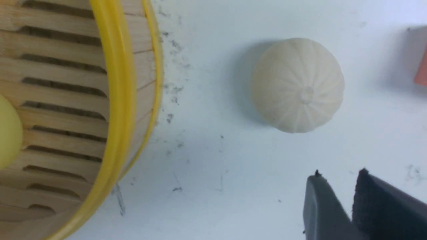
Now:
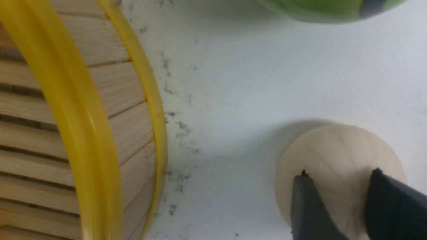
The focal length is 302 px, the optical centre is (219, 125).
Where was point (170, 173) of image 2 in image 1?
[167, 86]
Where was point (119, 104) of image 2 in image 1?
[128, 10]
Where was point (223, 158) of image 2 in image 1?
[209, 71]
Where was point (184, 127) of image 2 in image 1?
[177, 45]
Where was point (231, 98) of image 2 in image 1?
[213, 18]
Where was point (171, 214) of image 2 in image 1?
[169, 122]
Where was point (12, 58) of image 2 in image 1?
out of view
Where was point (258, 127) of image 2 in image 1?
[236, 41]
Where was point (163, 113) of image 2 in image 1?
[159, 33]
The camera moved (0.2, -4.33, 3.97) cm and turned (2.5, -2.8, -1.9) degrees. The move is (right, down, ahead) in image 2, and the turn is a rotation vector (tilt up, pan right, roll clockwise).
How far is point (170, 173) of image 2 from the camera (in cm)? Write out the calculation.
In image 1: (167, 86)
Lens distortion: small
Corrected for the turn = (167, 86) rotated by (-2.5, 2.8, 1.9) degrees = (183, 98)
Parallax in y = 98 - 173 = -75 px
Pixels from centre = 98 - 125 = -27 px
Depth = (focal length * move down - pixels from centre * move ahead) / parallax = (302 * (-4.33) - (-27) * 3.97) / (-75) = (-1307.66 - (-107.19)) / (-75) = -1200.47 / (-75) = 16.0 cm
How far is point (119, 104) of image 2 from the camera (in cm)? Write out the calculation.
In image 1: (128, 10)
Lens distortion: small
Corrected for the turn = (128, 10) rotated by (-2.5, 2.8, 1.9) degrees = (149, 24)
Parallax in y = 24 - 104 = -80 px
Pixels from centre = 24 - 125 = -101 px
Depth = (focal length * move down - pixels from centre * move ahead) / parallax = (302 * (-4.33) - (-101) * 3.97) / (-80) = (-1307.66 - (-400.97)) / (-80) = -906.69 / (-80) = 11.3 cm
